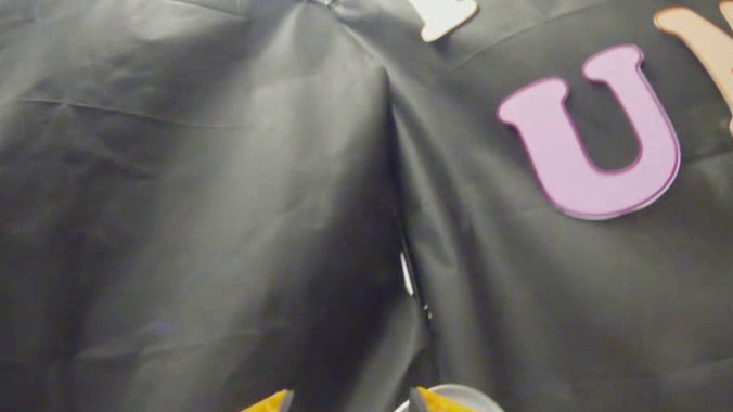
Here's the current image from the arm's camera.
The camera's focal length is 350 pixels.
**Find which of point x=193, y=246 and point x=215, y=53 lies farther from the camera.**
Point x=215, y=53

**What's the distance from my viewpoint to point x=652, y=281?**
411 mm

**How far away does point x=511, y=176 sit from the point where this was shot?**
644 mm

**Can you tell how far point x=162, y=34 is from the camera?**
604 mm

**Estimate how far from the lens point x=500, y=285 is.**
573 mm

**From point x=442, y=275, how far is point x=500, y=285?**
108 mm

